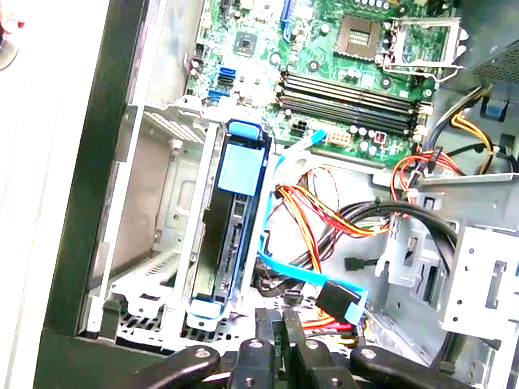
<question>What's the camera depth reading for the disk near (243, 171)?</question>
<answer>approx. 18.4 cm</answer>
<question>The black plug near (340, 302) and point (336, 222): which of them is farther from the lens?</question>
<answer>point (336, 222)</answer>
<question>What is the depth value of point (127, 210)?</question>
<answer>approx. 24.1 cm</answer>
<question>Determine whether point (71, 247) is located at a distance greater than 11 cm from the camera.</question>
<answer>yes</answer>
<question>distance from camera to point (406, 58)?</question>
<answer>approx. 32.0 cm</answer>
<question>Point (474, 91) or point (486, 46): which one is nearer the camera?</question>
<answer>point (486, 46)</answer>
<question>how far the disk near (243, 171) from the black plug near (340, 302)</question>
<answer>approx. 8.8 cm</answer>
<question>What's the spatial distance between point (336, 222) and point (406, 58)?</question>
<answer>approx. 18.9 cm</answer>
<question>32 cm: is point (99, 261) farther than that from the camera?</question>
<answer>no</answer>
